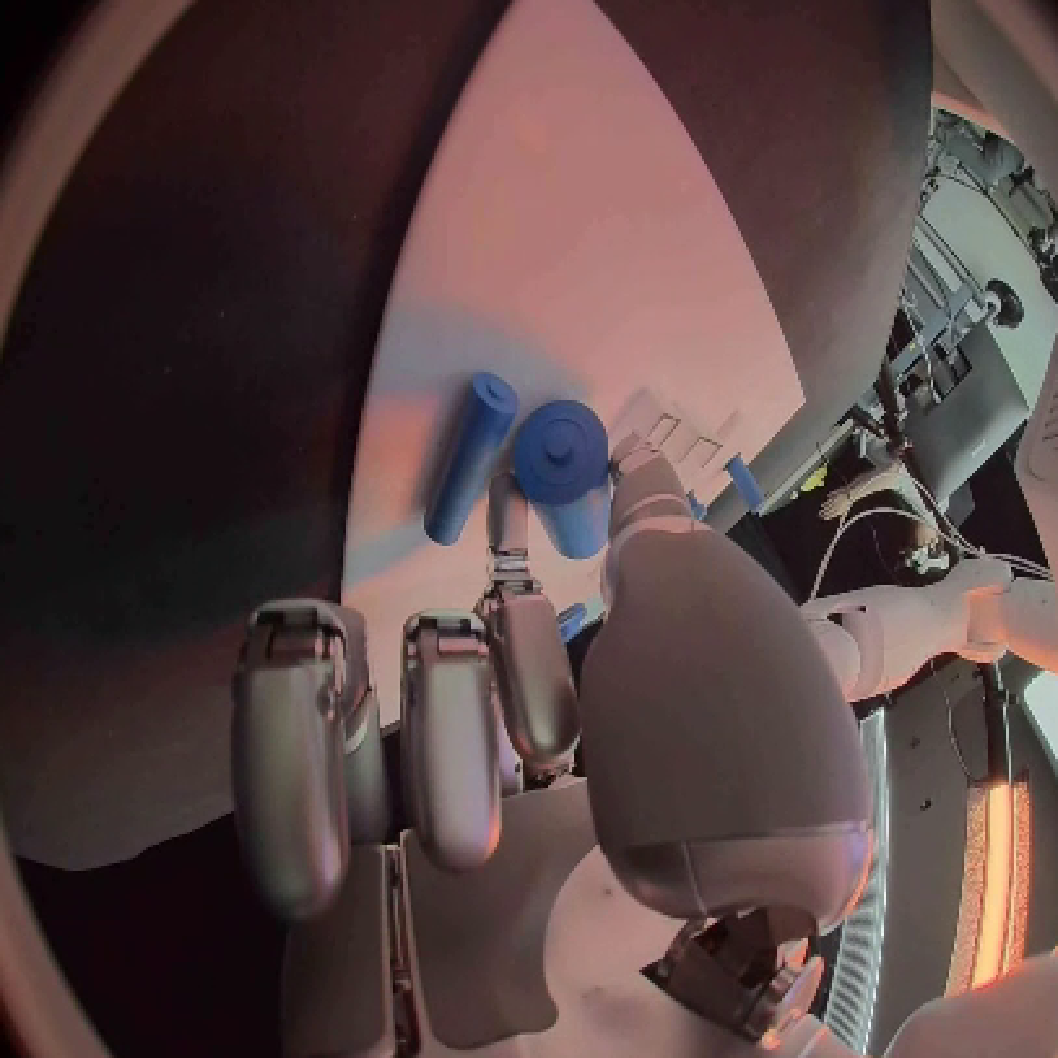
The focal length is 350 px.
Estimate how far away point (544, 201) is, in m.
0.061
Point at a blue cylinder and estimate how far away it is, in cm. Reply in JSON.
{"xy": [490, 406], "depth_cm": 8.6}
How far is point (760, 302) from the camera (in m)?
0.135
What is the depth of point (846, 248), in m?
0.133
